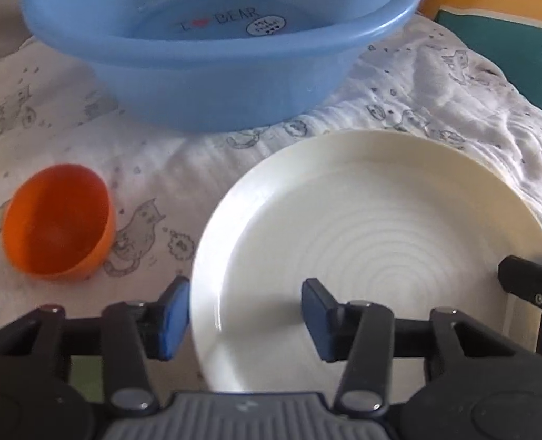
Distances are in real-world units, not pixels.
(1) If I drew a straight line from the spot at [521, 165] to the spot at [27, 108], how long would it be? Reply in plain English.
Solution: That's roughly 38 centimetres.
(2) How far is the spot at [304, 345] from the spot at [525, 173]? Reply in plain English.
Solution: Roughly 19 centimetres in a straight line.
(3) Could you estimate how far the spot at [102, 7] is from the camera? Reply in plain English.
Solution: Around 27 centimetres.
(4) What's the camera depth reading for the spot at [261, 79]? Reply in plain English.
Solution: It's roughly 19 centimetres from the lens.
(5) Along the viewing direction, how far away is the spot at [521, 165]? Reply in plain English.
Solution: Estimated at 23 centimetres.
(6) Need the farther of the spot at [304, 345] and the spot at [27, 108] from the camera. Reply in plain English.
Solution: That's the spot at [27, 108].
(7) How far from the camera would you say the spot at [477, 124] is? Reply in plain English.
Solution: About 25 centimetres from the camera.
